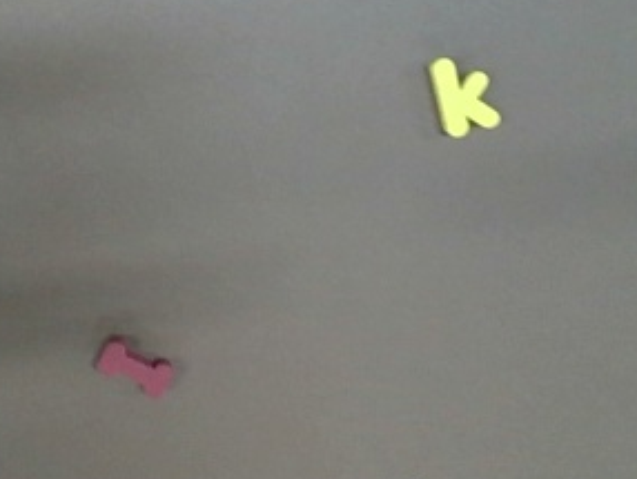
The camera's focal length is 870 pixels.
[request] point (600, 335) vs point (206, 143), which is further away
[reply] point (600, 335)
[request] depth of point (513, 232)
A rough figure will do.
[reply] 16 inches
[request] What is the direct line distance between point (513, 232) and point (105, 422)? A rough figure will do.
[reply] 8 inches
[request] In this picture, how far from the camera is point (237, 221)? A rough figure will do.
[reply] 15 inches
[request] Tell me the distance between the camera and point (170, 112). A rough figure will do.
[reply] 14 inches
[request] What distance separates point (237, 221) from point (600, 335)? A rough figure will do.
[reply] 7 inches
